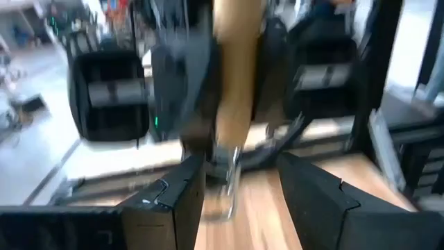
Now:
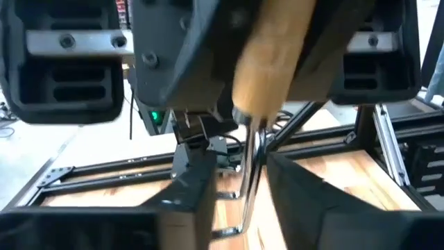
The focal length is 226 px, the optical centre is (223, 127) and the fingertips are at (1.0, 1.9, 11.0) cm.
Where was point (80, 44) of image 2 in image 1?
[122, 96]
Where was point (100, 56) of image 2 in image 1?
[134, 104]
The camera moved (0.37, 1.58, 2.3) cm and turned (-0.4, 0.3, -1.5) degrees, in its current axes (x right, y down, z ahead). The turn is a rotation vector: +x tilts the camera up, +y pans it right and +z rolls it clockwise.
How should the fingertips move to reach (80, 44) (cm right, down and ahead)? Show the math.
Same point in image 1: (122, 96)
Lens distortion: small
Corrected for the turn = (122, 96) rotated by (0.4, -0.3, 1.5) degrees = (121, 92)
Parallax in y = 92 - 44 = 48 px
Pixels from centre = 92 - 127 = -35 px
Depth = (focal length * move down - pixels from centre * move ahead) / parallax = (226 * 1.58 - (-35) * 2.3) / 48 = (357.08 - (-80.5)) / 48 = 437.58 / 48 = 9.1 cm
Right of the camera = (x - centre x) * depth / focal length = (80 - 223) * 9.1 / 226 = -5.8 cm
Down from the camera = (y - centre y) * depth / focal length = (44 - 127) * 9.1 / 226 = -3.3 cm
Offset = (right, down, depth) - fingertips = (-5.8, -3.3, 9.1) - (1.0, 1.9, 11.0) = (-6.8, -5.2, -1.9) cm
Between the fingers? no
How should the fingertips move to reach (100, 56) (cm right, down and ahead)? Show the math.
Same point in image 1: (134, 104)
Lens distortion: small
Corrected for the turn = (134, 104) rotated by (0.4, -0.3, 1.5) degrees = (133, 100)
Parallax in y = 100 - 56 = 44 px
Pixels from centre = 100 - 127 = -27 px
Depth = (focal length * move down - pixels from centre * move ahead) / parallax = (226 * 1.58 - (-27) * 2.3) / 44 = (357.08 - (-62.1)) / 44 = 419.18 / 44 = 9.5 cm
Right of the camera = (x - centre x) * depth / focal length = (100 - 223) * 9.5 / 226 = -5.2 cm
Down from the camera = (y - centre y) * depth / focal length = (56 - 127) * 9.5 / 226 = -3.0 cm
Offset = (right, down, depth) - fingertips = (-5.2, -3.0, 9.5) - (1.0, 1.9, 11.0) = (-6.2, -4.9, -1.5) cm
Between the fingers? no
